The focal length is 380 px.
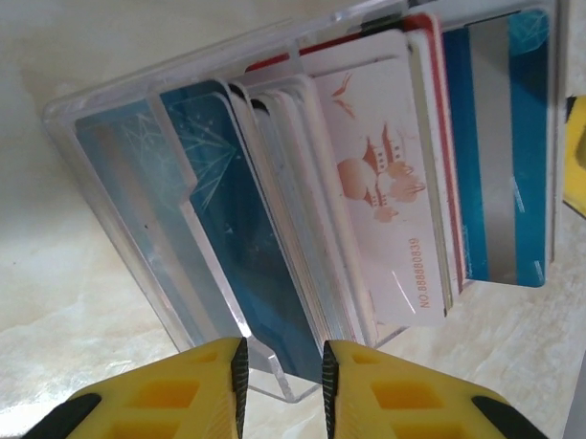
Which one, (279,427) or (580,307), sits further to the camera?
(580,307)

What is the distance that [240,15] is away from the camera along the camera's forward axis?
5.08 inches

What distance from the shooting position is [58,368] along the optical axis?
0.387ft

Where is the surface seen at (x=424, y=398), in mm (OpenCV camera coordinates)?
(24, 33, 69)

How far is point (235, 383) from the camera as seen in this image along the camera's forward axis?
0.251 feet

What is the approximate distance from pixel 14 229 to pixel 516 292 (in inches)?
13.99

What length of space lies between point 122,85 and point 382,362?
0.104m

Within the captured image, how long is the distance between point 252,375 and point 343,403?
0.107m

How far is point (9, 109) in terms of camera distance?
3.81 inches

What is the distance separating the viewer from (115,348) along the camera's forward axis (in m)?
0.128

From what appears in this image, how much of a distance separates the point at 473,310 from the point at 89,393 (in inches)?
11.06

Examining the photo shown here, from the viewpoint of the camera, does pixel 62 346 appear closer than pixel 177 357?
No

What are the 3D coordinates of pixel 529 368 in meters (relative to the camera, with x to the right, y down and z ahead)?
(0.241, 0.152, 0.386)

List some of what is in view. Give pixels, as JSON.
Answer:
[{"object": "clear acrylic rack", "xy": [107, 120]}]

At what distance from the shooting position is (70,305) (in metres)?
0.116

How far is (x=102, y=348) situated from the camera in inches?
4.92

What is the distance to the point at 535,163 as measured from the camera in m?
0.113

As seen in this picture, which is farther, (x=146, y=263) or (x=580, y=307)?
(x=580, y=307)
